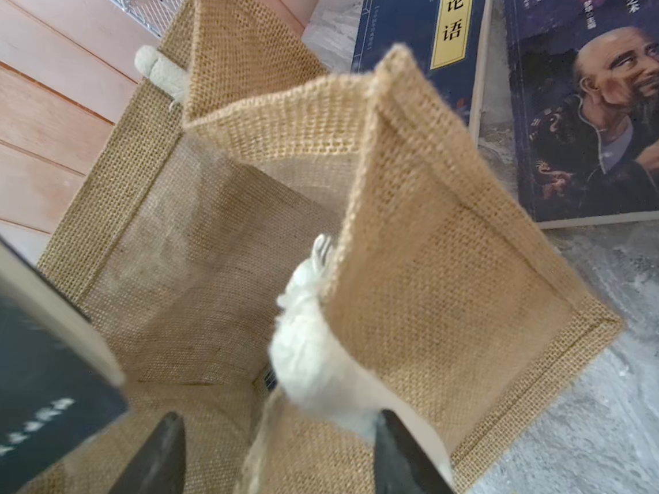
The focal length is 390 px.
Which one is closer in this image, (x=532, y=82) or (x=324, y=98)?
(x=324, y=98)

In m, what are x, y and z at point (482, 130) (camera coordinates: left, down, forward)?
(-0.119, -0.088, 0.319)

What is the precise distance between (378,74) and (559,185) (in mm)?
236

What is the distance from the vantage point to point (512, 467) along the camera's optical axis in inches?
10.24

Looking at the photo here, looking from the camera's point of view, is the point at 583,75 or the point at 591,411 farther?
the point at 583,75

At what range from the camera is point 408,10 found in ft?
1.241

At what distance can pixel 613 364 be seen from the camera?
0.246 metres

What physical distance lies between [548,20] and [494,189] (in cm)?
26.2

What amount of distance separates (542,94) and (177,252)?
0.268 metres

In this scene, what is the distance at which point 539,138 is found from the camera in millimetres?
282

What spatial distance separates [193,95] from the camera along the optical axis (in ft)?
0.403

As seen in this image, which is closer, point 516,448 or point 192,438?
point 192,438

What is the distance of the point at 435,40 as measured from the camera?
1.150 feet

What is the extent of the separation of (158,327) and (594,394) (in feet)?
0.834

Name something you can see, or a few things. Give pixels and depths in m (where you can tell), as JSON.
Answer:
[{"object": "navy paperback", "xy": [426, 34], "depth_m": 0.358}, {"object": "white rope handle", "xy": [304, 345]}]

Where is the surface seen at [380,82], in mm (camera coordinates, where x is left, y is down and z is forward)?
(-10, -31, 77)

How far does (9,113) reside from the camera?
0.334m

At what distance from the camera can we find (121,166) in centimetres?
17.9
